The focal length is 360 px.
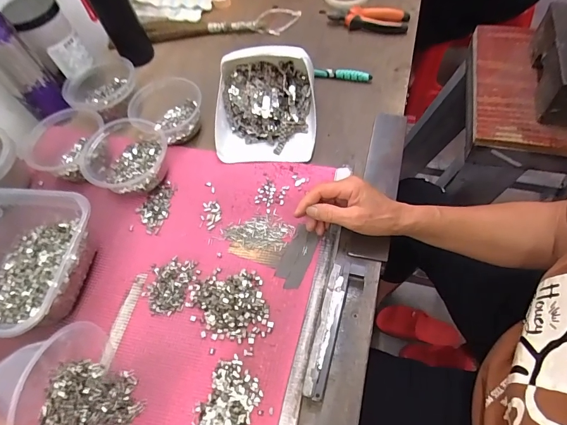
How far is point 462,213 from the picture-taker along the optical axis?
433 mm

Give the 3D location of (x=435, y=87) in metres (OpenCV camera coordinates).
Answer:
(0.593, -0.488, 1.374)

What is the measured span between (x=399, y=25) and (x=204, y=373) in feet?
2.24

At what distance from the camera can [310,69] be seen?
54.8cm

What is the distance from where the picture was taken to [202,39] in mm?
733

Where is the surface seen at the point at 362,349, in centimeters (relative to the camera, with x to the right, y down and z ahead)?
(9.0, 15.6, 40.6)

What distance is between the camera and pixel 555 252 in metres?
0.41

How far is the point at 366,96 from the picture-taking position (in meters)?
0.59

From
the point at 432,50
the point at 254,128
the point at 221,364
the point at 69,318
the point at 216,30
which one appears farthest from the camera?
the point at 432,50

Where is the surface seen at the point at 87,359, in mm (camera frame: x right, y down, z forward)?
(-210, 157, 392)

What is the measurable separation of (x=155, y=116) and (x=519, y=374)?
2.042ft

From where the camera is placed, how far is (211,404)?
1.255 feet

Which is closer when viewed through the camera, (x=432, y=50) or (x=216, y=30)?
(x=216, y=30)

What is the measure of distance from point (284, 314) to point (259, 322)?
31mm

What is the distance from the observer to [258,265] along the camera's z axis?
0.46 meters

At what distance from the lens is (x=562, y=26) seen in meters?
0.55

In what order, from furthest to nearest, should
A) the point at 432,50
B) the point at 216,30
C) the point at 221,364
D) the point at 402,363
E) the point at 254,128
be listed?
the point at 432,50 > the point at 216,30 > the point at 402,363 > the point at 254,128 > the point at 221,364

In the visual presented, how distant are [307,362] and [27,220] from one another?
0.43 m

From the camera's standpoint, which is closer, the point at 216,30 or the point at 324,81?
the point at 324,81

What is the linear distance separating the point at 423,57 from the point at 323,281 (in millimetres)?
1154

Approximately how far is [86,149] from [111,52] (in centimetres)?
32.5

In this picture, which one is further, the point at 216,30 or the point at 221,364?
the point at 216,30

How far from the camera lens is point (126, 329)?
1.441ft
